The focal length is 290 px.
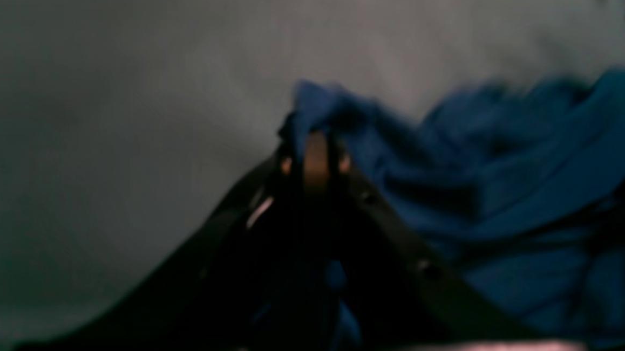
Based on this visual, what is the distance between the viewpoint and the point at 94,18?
13.1 cm

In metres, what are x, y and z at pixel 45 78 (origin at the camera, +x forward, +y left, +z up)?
(0.119, 0.110, 0.040)

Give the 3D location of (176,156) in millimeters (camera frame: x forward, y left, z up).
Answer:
(133, 62, 9)

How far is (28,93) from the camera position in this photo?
0.116m

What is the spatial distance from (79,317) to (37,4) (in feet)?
0.438

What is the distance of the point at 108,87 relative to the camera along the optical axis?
12.7cm

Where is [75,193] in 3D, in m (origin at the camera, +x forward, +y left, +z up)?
(0.118, 0.097, -0.007)

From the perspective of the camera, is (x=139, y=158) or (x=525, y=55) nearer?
(x=139, y=158)

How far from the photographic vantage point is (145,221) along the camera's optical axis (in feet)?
0.412

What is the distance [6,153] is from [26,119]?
0.050 feet

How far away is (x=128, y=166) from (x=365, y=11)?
0.529 ft

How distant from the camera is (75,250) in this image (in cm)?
11.7

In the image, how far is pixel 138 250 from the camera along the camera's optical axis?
12.3 centimetres

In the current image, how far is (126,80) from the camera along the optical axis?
12.9cm

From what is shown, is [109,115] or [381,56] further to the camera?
[381,56]

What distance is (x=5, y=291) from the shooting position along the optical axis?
10.7 cm

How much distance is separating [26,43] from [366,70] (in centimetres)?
16.1

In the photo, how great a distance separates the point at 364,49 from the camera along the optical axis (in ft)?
0.593

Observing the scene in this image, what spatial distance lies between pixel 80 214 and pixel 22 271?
0.028 metres

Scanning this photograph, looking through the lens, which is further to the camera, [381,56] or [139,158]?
[381,56]

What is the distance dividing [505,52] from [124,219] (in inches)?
10.91
